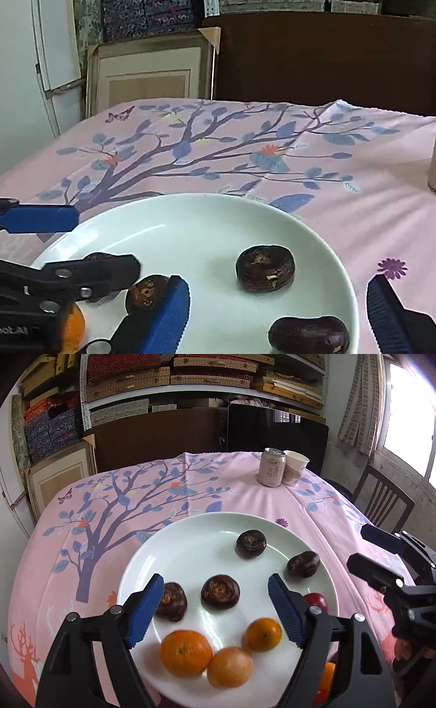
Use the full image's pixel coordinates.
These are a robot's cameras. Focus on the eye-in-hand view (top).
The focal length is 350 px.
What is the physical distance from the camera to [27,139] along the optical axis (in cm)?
133.4

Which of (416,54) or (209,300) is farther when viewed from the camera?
(416,54)

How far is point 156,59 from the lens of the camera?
1.304 m

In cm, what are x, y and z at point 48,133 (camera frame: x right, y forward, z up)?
(-77.5, 143.4, 20.0)

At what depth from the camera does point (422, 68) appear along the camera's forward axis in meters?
0.923

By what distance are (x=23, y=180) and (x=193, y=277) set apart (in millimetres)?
359

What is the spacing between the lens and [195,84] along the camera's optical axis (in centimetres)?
125.5

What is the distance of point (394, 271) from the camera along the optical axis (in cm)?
25.0

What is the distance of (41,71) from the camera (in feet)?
4.354

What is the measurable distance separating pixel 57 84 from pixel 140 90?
1.398 ft

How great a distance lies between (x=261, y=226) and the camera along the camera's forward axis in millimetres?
288

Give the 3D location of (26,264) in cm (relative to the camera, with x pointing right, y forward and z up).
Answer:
(-20.6, 32.0, -8.7)

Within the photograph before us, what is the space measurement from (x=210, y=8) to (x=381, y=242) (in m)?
1.181

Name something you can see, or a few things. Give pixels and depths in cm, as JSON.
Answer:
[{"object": "chestnut", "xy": [309, 338], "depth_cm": 17.6}]

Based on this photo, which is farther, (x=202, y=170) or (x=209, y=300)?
(x=202, y=170)

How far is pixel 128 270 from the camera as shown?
0.562ft

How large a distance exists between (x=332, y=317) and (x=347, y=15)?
1.062 metres

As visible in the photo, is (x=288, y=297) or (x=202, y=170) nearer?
(x=288, y=297)
